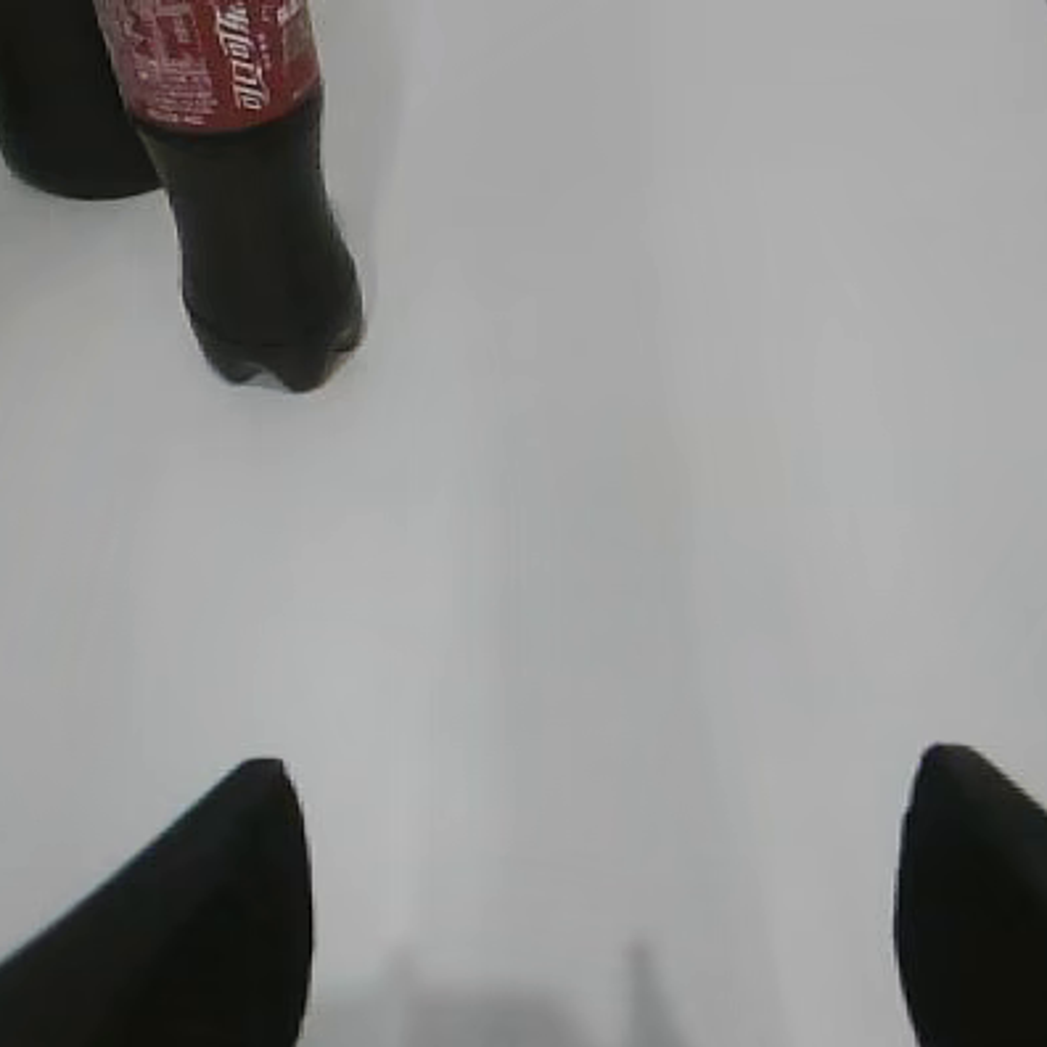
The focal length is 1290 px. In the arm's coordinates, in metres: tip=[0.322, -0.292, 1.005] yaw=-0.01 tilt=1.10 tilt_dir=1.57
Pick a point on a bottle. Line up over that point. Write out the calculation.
Bottle: at (218, 77)
Where the gripper would land: below the picture
Gap right in the picture ≈ -0.107 m
Gap up in the picture ≈ 0.286 m
Picture right, in the arm's axes = (cos(yaw), sin(yaw)) = (cos(-0.01), sin(-0.01)) = (1.000, -0.010)
Picture up, in the arm's axes = (-sin(yaw), cos(yaw)) = (0.010, 1.000)
Move = gap right · picture right + gap up · picture up = -0.107 · (1.000, -0.010) + 0.286 · (0.010, 1.000) = (-0.104, 0.287) m
New position = tip + move = (0.322, -0.292) + (-0.104, 0.287) = (0.218, -0.005) m
Distance to move = √((-0.104)² + 0.287²) = 0.305 m
Lined up before moving (within 0.02 m)? 0.305 ≥ 0.02, so no
